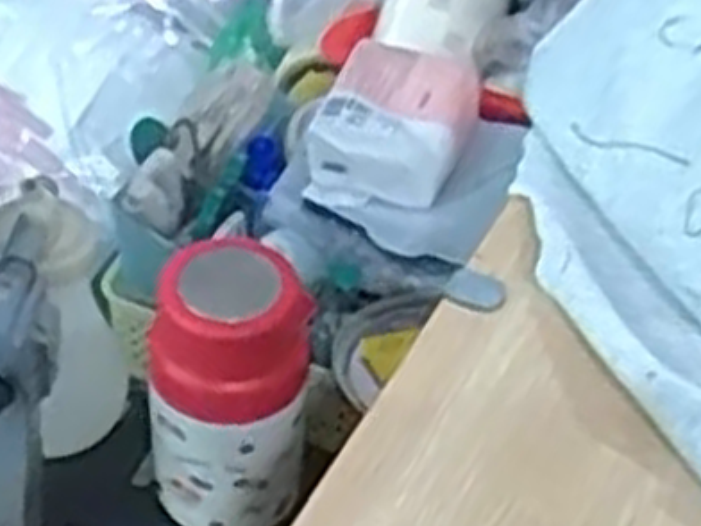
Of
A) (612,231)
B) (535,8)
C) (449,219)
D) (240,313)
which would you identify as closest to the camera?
(612,231)

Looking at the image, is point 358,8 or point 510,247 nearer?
point 510,247

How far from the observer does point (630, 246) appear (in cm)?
59.0

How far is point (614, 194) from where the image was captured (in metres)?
0.596

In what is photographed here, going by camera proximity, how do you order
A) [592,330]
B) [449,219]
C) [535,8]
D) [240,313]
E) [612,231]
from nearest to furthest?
[592,330] → [612,231] → [240,313] → [449,219] → [535,8]

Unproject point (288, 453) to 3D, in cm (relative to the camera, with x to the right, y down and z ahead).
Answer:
(-4.0, 12.3, 87.9)

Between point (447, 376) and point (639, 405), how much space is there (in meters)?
0.072

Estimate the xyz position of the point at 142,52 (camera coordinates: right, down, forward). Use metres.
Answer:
(-0.223, -0.224, 1.476)

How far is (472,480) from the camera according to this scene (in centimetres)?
49.7

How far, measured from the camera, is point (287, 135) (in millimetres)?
1042

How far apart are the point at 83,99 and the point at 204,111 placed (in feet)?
1.285

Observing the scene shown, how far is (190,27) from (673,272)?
108.2 centimetres

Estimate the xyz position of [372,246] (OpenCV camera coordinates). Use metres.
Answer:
(0.015, -0.011, 0.947)

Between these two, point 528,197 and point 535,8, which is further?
point 535,8

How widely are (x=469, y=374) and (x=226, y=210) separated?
457 millimetres

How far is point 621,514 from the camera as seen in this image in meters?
0.491

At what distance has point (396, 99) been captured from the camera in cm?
100.9

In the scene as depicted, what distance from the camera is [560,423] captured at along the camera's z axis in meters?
0.521

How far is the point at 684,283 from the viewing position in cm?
54.8

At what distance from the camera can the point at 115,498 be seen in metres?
0.938

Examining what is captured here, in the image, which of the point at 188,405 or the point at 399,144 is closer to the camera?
the point at 188,405

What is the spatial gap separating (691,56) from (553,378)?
163 millimetres

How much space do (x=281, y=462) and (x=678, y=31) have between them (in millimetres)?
389
